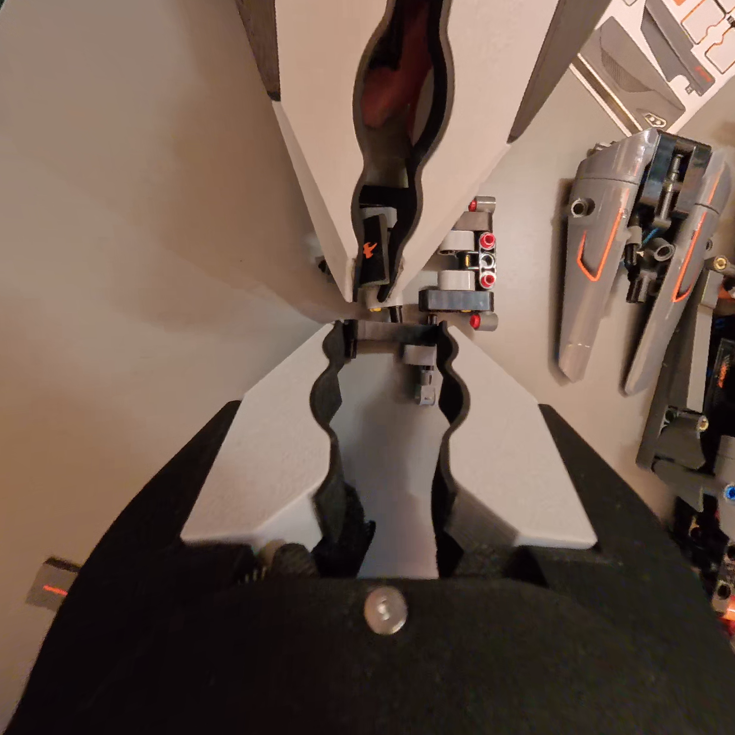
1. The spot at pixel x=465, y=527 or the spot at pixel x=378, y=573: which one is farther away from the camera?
the spot at pixel x=378, y=573
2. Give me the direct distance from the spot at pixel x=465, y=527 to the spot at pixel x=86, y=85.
208 mm
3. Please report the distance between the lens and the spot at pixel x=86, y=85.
149 mm
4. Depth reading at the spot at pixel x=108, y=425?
154 mm
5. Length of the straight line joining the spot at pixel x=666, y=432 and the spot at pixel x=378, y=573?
143 mm
